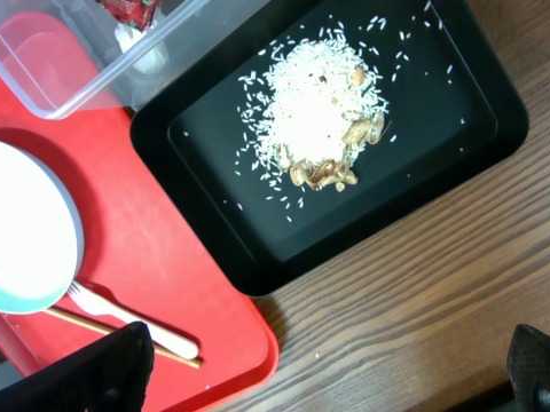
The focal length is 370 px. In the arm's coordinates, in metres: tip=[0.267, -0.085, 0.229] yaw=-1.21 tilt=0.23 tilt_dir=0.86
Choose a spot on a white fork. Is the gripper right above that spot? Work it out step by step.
White fork: pixel (95, 304)
Going straight down, the gripper lands at: (362, 185)
Gap right in the image ≈ -0.278 m
Gap up in the image ≈ -0.134 m
Image right, in the arm's axes = (cos(yaw), sin(yaw)) = (cos(-1.21), sin(-1.21)) = (0.353, -0.936)
Image up, in the arm's axes = (-sin(yaw), cos(yaw)) = (0.936, 0.353)
Move = gap right × image right + gap up × image up = -0.278 × (0.353, -0.936) + (-0.134) × (0.936, 0.353) = (-0.224, 0.213) m
New position = tip + move = (0.267, -0.085) + (-0.224, 0.213) = (0.043, 0.128) m
Distance to move = √((-0.224)² + 0.213²) = 0.309 m
Lined up (within 0.02 m)? 0.309 ≥ 0.02, so no
